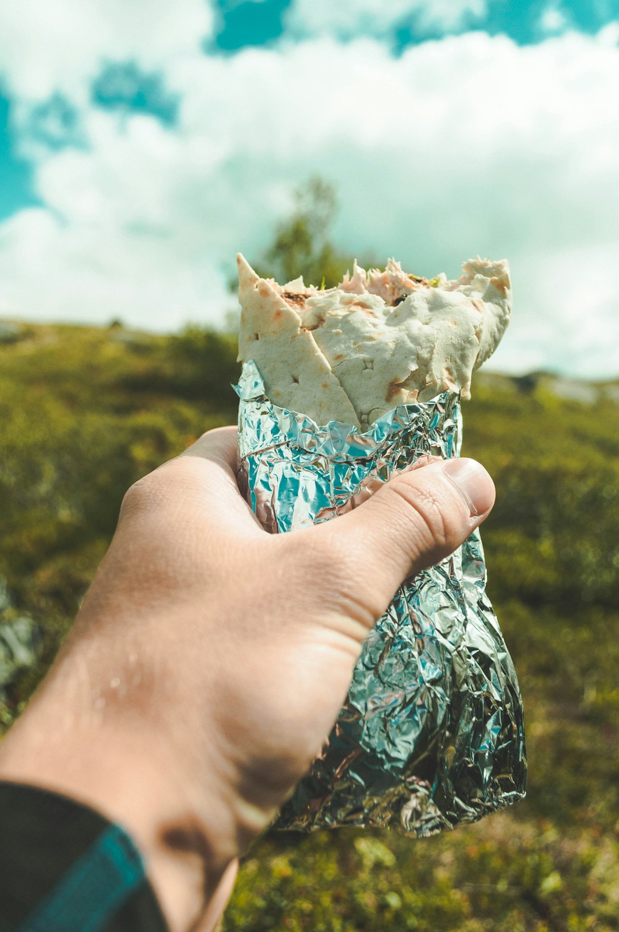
camera depth of the flatbread wrap at column 324, row 465: 22 centimeters.
farther of the spot at column 328, row 539 and the bitten flatbread: The bitten flatbread.
the flatbread wrap at column 324, row 465 distance from the bitten flatbread at column 371, row 336: 4 centimeters.
the spot at column 437, row 759 → the spot at column 171, row 754 length: 9 centimeters.
range to the spot at column 272, row 741: 17 centimeters.
camera depth of the spot at column 437, row 759: 22 centimeters.
distance between the spot at column 272, row 741 and the spot at column 328, row 539: 5 centimeters.
the spot at column 171, row 754 depth (from camera): 16 centimeters.
